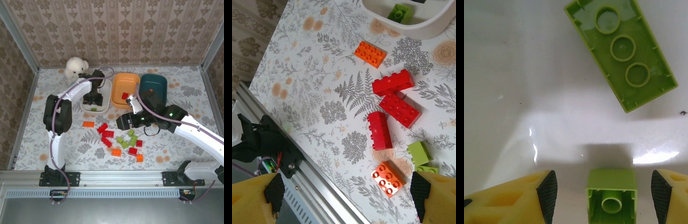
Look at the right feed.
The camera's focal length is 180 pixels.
The arm's lateral step to align the jaws with the small green brick at (611, 196) is 0.005 m to the right.
Distance from the claw tips to the white dish at (496, 70) is estimated at 0.098 m.
The in-plane displacement between the gripper axis and the long green brick at (620, 52) amounts to 0.009 m to the right and 0.059 m up.
Measured along the approach axis, the fingertips are short of the long green brick at (620, 52) by 0.028 m.
